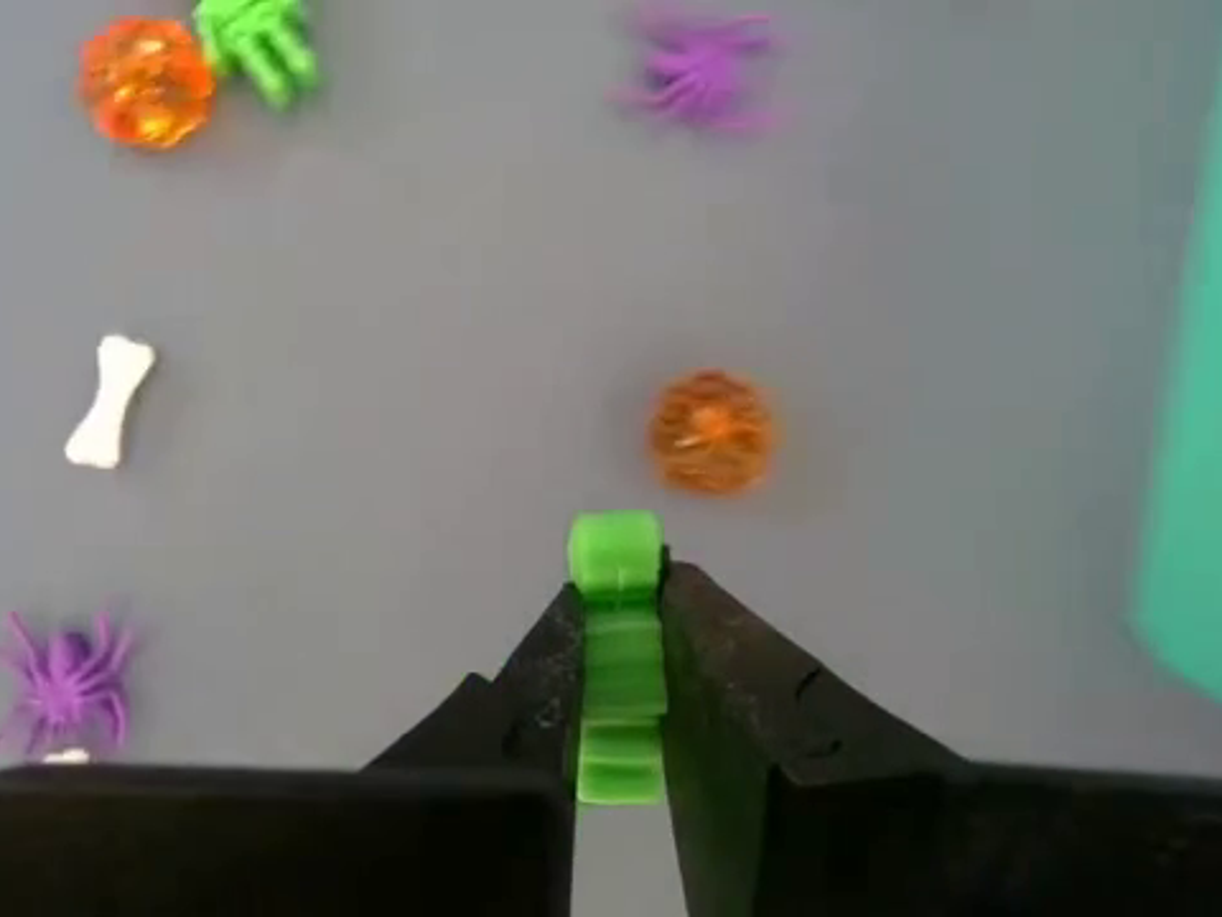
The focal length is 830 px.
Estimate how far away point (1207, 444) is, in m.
0.151
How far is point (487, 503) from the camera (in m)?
0.160
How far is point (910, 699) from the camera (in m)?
0.160
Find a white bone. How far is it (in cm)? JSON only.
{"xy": [126, 357], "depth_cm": 15.6}
